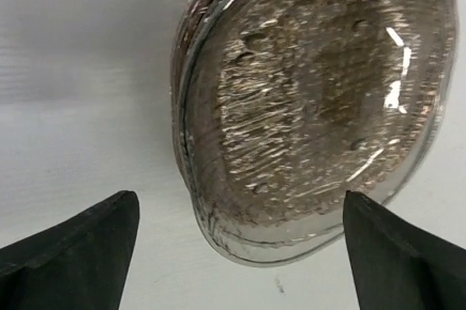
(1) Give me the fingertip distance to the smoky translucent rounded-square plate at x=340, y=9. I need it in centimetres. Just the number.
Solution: 10.2
